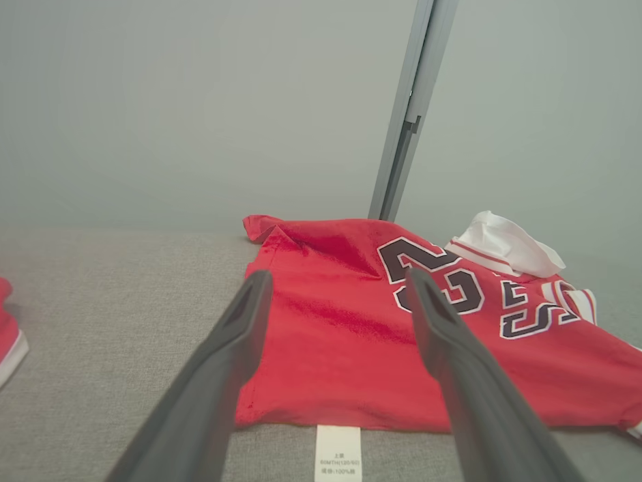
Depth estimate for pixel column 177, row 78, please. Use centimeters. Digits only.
55.4
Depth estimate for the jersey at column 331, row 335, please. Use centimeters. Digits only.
25.2
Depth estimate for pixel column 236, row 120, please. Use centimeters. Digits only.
59.9
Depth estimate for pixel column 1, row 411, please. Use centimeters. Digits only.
17.7
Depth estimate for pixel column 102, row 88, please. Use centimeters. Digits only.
54.1
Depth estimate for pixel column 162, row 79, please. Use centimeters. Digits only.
55.0
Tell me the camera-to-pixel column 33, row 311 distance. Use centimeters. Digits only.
24.4
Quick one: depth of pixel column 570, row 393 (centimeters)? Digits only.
22.5
